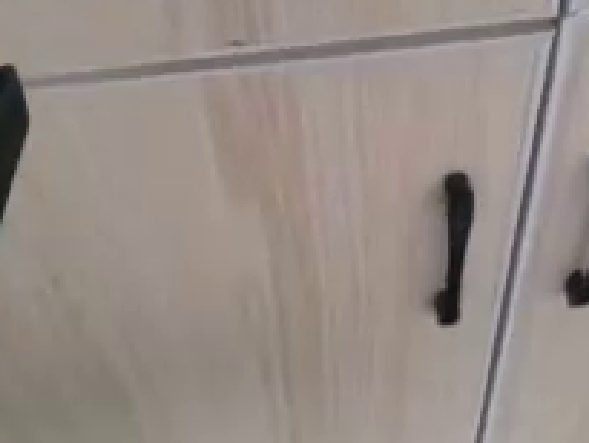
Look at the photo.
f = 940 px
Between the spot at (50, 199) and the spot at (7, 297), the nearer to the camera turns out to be the spot at (50, 199).
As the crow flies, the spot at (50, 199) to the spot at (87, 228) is 34 mm.
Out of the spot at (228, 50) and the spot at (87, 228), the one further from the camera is the spot at (87, 228).
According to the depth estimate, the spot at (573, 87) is 434 mm from the camera.
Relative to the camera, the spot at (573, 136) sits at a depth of 469 mm.
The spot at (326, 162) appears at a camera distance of 460 mm.
